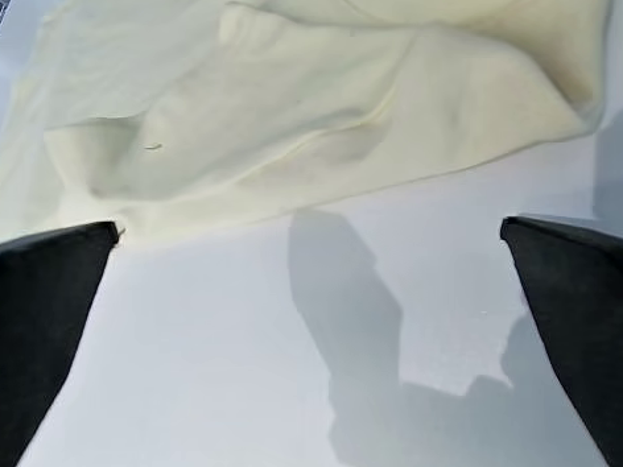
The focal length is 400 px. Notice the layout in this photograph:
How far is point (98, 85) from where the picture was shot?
32.7 cm

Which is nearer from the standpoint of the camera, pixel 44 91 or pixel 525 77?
pixel 525 77

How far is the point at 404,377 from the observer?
11.7 centimetres

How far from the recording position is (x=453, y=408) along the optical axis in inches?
4.20

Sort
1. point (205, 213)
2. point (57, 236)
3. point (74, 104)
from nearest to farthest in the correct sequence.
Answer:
point (57, 236), point (205, 213), point (74, 104)

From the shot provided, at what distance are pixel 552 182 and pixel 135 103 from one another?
0.838ft

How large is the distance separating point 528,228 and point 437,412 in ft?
0.187

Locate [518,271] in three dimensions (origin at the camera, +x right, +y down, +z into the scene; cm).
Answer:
(4.7, 0.8, 8.8)

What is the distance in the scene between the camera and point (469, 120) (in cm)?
11.7

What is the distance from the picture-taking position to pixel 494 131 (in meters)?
0.112

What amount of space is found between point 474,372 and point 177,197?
15.3 cm

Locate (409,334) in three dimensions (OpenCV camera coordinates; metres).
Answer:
(0.030, 0.030, 0.119)

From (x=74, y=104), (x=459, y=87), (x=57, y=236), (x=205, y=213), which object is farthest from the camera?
(x=74, y=104)

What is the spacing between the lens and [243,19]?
0.694 feet

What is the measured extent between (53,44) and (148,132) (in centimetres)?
30.6

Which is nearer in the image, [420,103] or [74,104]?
[420,103]

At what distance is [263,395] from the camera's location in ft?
0.475

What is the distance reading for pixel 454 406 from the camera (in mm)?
107

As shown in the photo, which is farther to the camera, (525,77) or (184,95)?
(184,95)

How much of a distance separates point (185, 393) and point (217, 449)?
28 mm

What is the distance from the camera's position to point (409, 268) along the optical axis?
4.87 inches

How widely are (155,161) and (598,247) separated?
0.705ft

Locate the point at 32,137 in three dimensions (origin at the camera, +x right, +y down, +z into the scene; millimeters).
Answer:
(-261, -90, 390)
